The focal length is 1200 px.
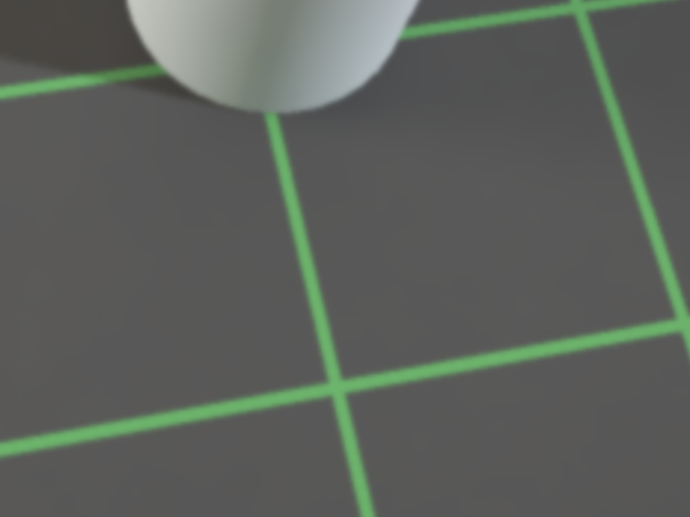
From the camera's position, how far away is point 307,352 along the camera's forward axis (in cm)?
12.7

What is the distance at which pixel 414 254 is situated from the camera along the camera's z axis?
133 millimetres

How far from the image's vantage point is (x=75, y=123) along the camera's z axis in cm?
12.9

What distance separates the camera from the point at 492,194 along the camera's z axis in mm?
137

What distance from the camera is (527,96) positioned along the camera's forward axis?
14.2 centimetres
